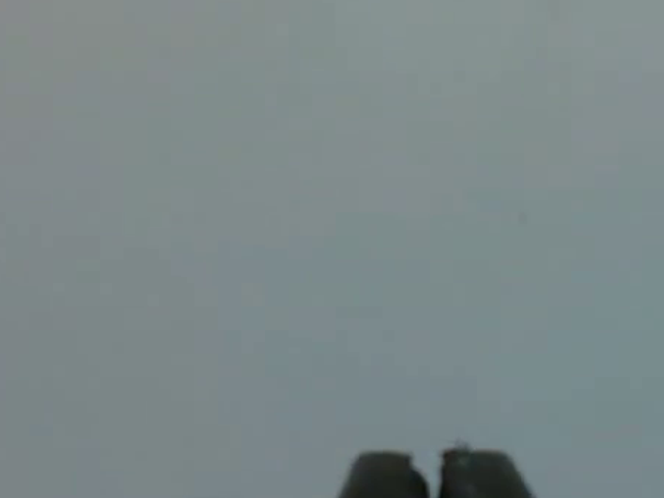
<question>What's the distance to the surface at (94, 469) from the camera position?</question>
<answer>Depth: 0.583 m.</answer>
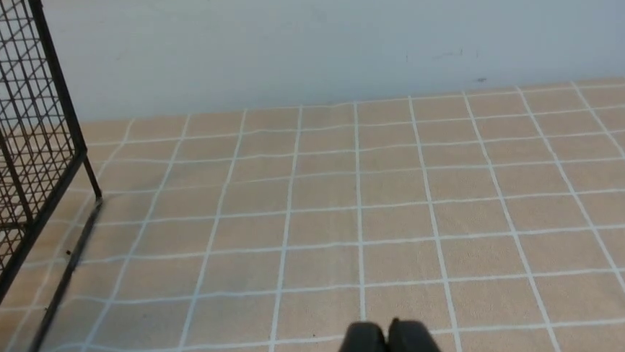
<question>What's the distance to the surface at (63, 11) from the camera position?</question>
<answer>Depth: 0.588 m.</answer>
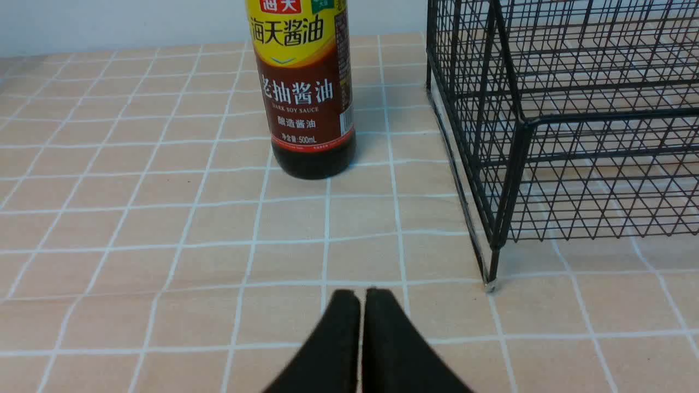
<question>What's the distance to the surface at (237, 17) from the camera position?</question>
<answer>Depth: 0.547 m.</answer>
